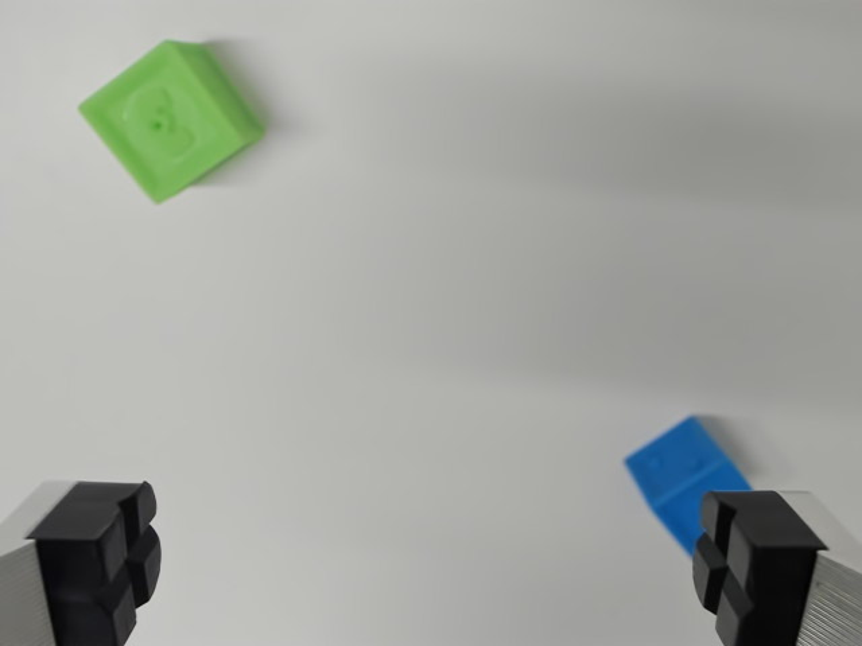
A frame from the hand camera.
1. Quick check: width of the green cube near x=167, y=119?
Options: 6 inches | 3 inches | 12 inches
3 inches
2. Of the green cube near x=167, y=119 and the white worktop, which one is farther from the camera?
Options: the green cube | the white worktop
the white worktop
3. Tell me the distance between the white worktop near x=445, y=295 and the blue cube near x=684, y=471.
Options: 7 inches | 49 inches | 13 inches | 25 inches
7 inches
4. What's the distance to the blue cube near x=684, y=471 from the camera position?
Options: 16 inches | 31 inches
16 inches
